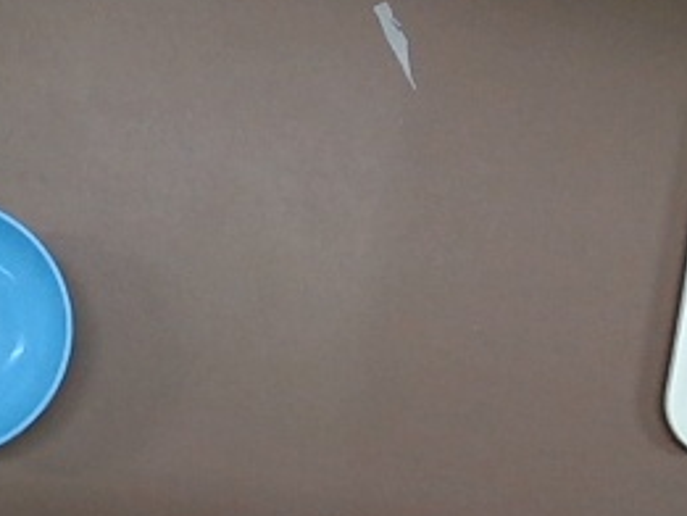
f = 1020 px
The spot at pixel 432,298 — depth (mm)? 609 mm.
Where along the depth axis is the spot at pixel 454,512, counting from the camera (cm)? 61 cm.
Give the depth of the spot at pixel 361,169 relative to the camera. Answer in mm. 604 mm.
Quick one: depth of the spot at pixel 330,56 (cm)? 60 cm.
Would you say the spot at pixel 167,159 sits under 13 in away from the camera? Nope.
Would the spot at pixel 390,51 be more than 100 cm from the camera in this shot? Nope.
